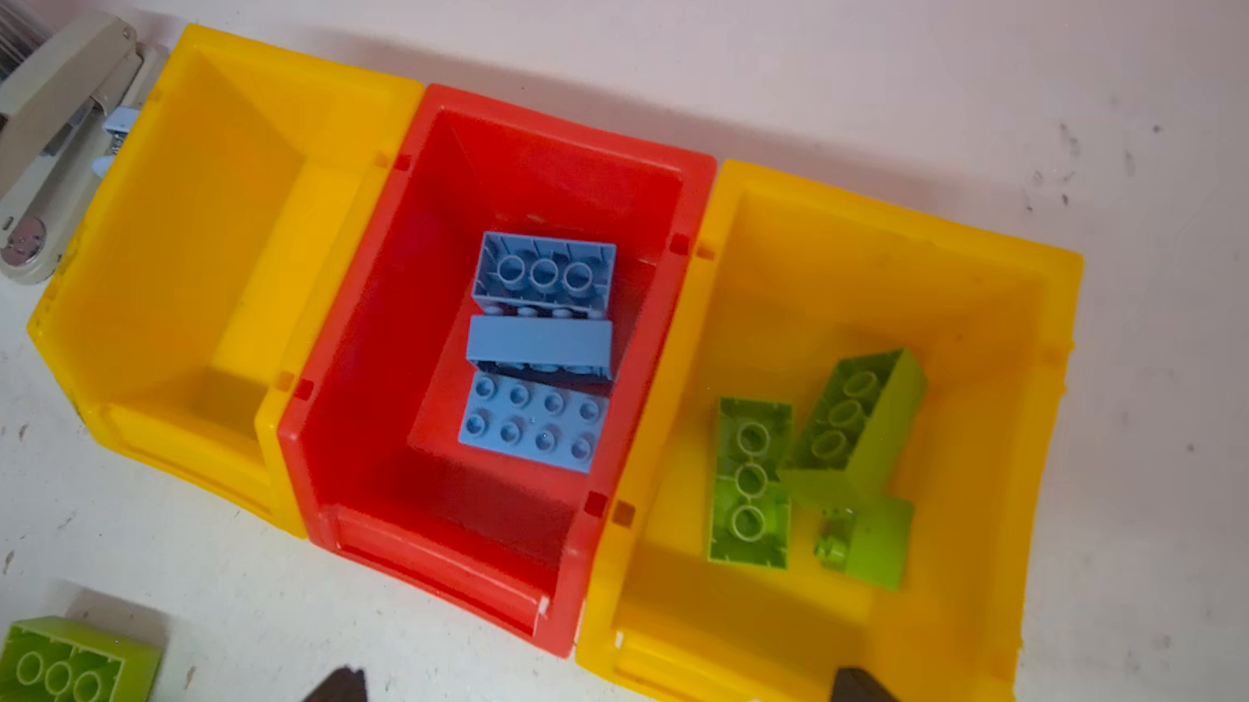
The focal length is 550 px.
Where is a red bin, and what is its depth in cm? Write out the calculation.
Pixel: (566, 127)
Opposite edges: (411, 584), (554, 118)
Size in pixels = sqrt((554 - 411)^2 + (584 - 118)^2) = 487 px
True size ≈ 18.1 cm
Depth = focal length * true size / size in pixels = 550 * 18.1 / 487 = 20.4 cm
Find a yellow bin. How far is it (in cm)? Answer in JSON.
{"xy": [899, 222], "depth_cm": 18.6}
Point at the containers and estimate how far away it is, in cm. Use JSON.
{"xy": [218, 234], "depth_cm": 27.6}
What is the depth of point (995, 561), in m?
0.16
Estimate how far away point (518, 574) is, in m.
0.21
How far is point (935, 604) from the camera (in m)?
0.19
